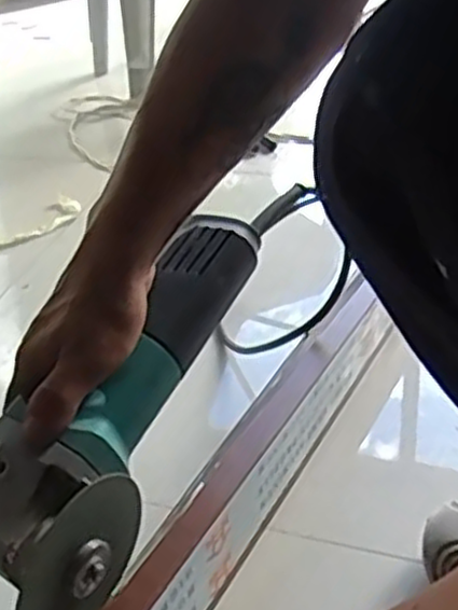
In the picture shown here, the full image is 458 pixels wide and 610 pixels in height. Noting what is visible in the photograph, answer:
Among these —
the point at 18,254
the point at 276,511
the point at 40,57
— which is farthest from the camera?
the point at 40,57

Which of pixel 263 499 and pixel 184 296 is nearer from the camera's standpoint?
pixel 184 296

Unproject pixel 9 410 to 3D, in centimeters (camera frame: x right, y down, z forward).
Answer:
(-12.5, 5.9, 45.1)

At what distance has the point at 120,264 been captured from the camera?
44.3 cm

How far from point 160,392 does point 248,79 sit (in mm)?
191

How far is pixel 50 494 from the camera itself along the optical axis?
0.42m

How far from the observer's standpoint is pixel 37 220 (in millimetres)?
1028

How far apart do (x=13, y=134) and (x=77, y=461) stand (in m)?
1.01

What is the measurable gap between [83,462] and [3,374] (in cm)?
36.2

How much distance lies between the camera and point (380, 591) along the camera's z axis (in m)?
0.55

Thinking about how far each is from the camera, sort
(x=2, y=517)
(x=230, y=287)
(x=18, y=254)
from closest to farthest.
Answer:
(x=2, y=517)
(x=230, y=287)
(x=18, y=254)

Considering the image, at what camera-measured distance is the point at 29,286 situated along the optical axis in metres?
0.90

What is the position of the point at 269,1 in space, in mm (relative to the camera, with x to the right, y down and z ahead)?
(22, -162, 416)

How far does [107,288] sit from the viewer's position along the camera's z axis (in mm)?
440

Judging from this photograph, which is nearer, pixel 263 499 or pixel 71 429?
pixel 71 429

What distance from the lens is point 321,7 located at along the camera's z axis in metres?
0.43

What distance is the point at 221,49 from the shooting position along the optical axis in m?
0.43

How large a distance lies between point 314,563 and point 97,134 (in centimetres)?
108.0

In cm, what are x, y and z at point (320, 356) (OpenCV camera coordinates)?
(7.2, 4.0, 63.9)

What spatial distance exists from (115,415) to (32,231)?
1.951 feet

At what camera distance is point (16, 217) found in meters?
1.04

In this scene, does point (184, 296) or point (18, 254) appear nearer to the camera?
point (184, 296)

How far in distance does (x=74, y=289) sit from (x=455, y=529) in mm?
289
